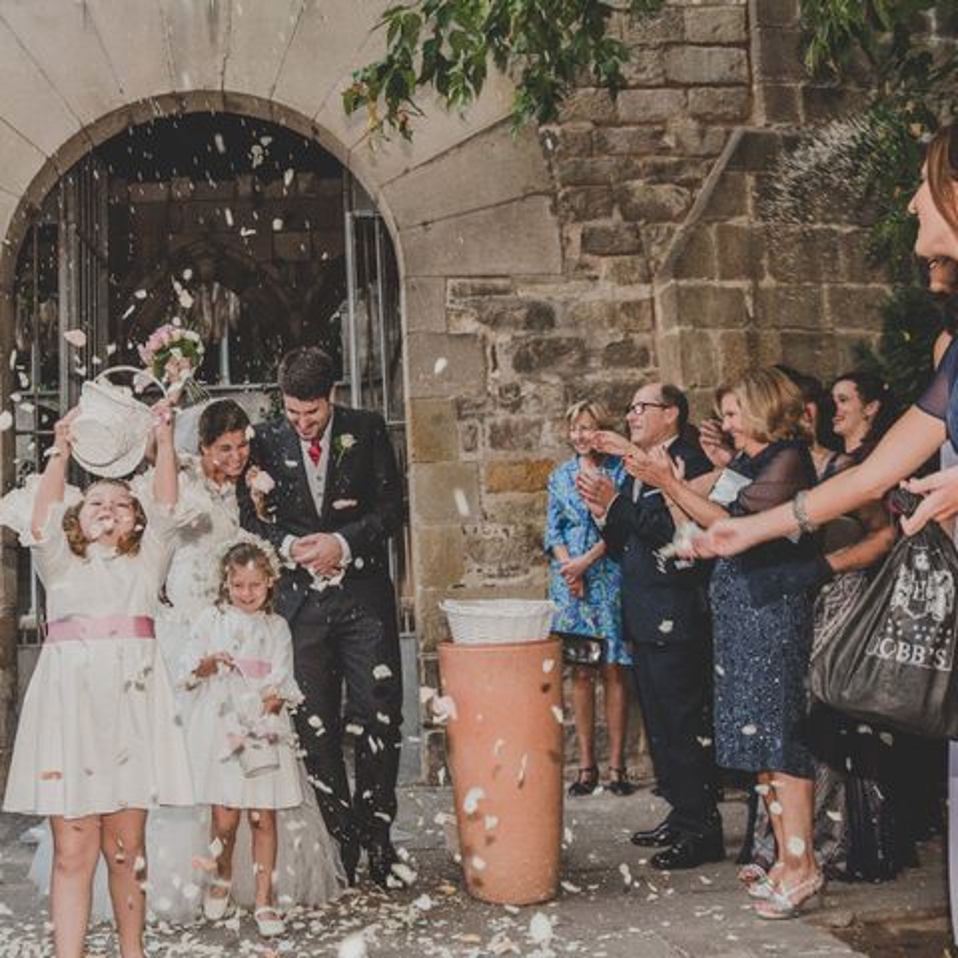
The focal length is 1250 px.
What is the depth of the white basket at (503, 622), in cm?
416.0
